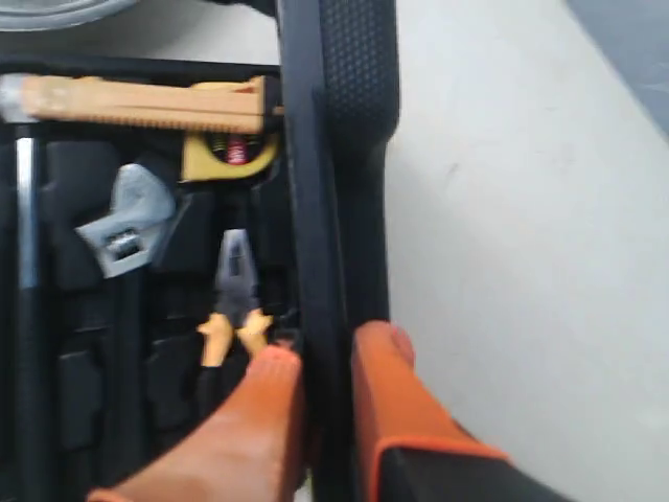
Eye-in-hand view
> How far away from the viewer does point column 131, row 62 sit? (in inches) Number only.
11.4
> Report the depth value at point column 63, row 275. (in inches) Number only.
11.4
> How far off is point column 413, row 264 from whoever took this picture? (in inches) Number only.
15.4
